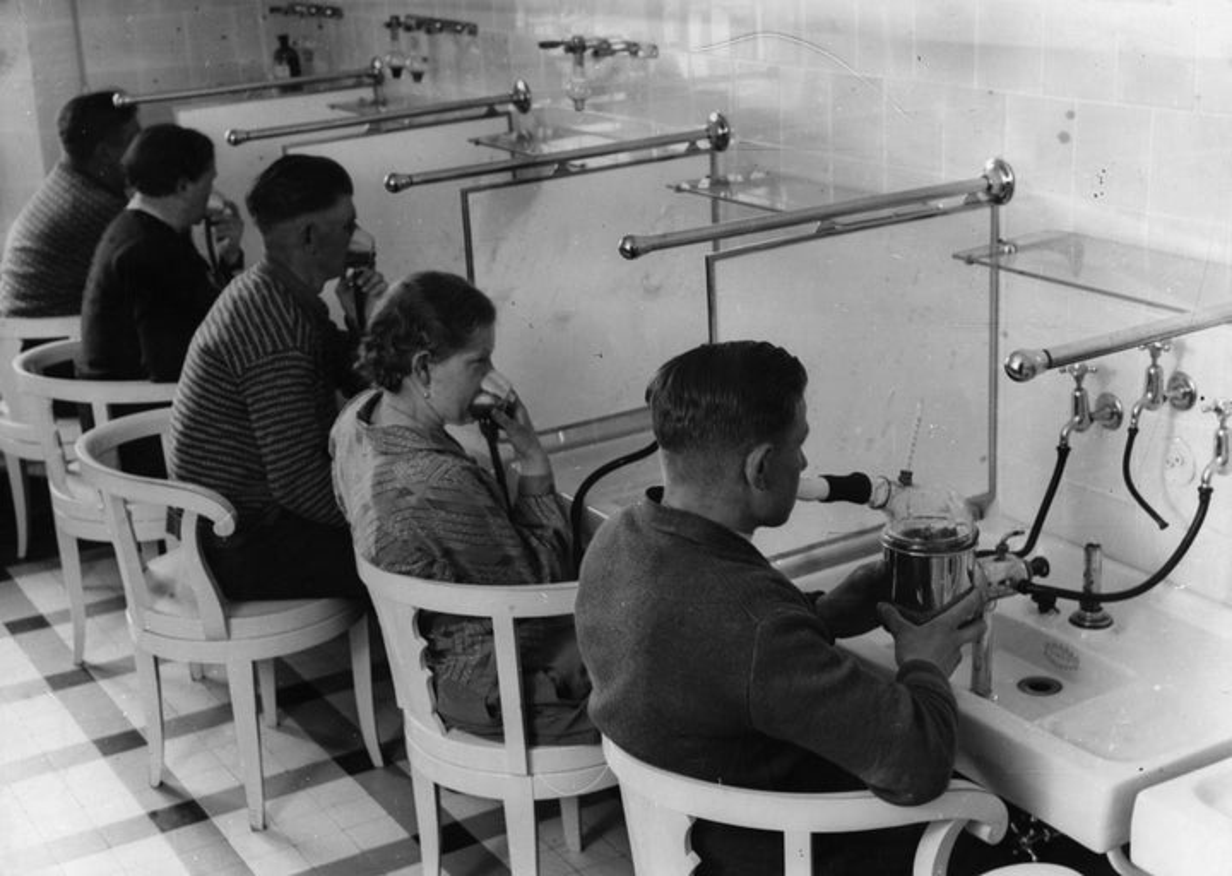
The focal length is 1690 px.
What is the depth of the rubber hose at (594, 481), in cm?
272.7
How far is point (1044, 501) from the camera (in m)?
2.35
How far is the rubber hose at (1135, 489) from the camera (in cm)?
229.5
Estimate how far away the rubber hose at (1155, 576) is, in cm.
220.9
